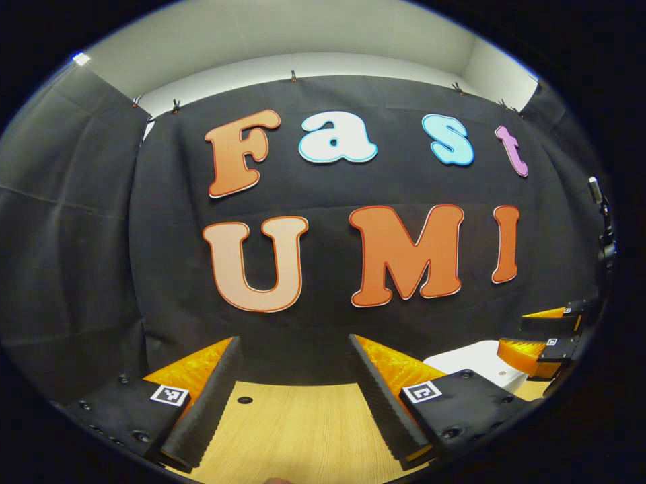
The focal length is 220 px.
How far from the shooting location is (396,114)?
36.2cm

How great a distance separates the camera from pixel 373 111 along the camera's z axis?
36.5 centimetres

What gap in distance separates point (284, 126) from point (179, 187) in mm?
277

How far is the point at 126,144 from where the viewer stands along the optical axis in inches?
13.38

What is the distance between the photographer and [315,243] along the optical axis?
1.209 ft

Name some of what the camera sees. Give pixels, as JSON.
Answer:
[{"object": "wooden desktop", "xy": [298, 430]}, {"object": "bin", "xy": [476, 359]}]

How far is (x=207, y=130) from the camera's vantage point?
1.247ft

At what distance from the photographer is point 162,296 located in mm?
369

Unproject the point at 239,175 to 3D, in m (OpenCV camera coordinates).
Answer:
(-0.154, -0.147, 0.369)

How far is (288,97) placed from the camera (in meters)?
0.364

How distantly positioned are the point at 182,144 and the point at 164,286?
38.6 cm

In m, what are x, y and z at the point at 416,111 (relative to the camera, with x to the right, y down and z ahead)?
(0.217, -0.319, 0.356)

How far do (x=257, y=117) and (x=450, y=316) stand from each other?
2.082 ft

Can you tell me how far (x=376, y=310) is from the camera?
0.368m

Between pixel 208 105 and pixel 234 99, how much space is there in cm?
7.5
